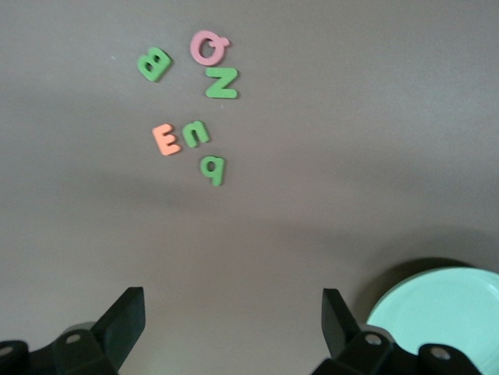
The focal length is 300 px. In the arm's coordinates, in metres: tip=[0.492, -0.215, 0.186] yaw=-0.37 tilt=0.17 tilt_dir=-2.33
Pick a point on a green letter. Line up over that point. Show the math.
Green letter: pixel (215, 172)
Spot straight below the gripper: (253, 203)
Error right in the image ≈ -0.042 m
Error up in the image ≈ 0.039 m
Image right, in the arm's axes = (cos(yaw), sin(yaw)) = (cos(-0.37), sin(-0.37)) = (0.932, -0.362)
Image up, in the arm's axes = (-sin(yaw), cos(yaw)) = (0.362, 0.932)
Move = error right × image right + error up × image up = -0.042 × (0.932, -0.362) + 0.039 × (0.362, 0.932) = (-0.025, 0.052) m
Goal = tip + move = (0.492, -0.215) + (-0.025, 0.052) = (0.467, -0.163) m
Distance to move = √((-0.025)² + 0.052²) = 0.058 m
Already lined up (within 0.02 m)? 0.058 ≥ 0.02, so no
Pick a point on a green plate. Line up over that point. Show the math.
Green plate: pixel (447, 306)
Spot straight below the gripper: (253, 203)
Error right in the image ≈ 0.236 m
Error up in the image ≈ -0.129 m
Image right, in the arm's axes = (cos(yaw), sin(yaw)) = (cos(-0.37), sin(-0.37)) = (0.932, -0.362)
Image up, in the arm's axes = (-sin(yaw), cos(yaw)) = (0.362, 0.932)
Move = error right × image right + error up × image up = 0.236 × (0.932, -0.362) + (-0.129) × (0.362, 0.932) = (0.173, -0.206) m
Goal = tip + move = (0.492, -0.215) + (0.173, -0.206) = (0.665, -0.421) m
Distance to move = √(0.173² + (-0.206)²) = 0.269 m
Already lined up (within 0.02 m)? 0.269 ≥ 0.02, so no
